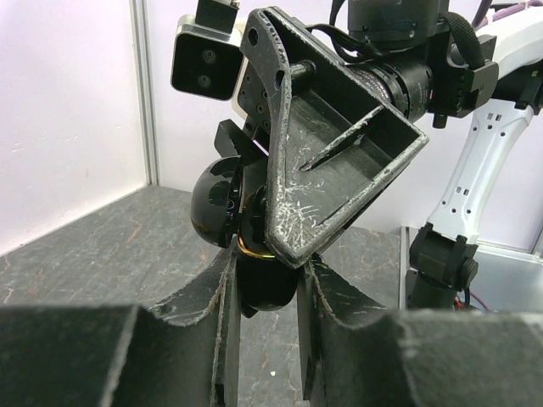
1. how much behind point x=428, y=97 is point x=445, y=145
Around 49.0 cm
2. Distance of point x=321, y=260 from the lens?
Around 12.0 cm
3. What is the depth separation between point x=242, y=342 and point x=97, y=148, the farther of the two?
Around 34.6 cm
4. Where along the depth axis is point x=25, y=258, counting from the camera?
Around 61.0 cm
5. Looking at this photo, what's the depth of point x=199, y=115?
Around 89.3 cm
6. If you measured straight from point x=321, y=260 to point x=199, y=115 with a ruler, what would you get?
Around 84.6 cm
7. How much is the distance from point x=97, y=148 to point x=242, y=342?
Around 61.9 cm
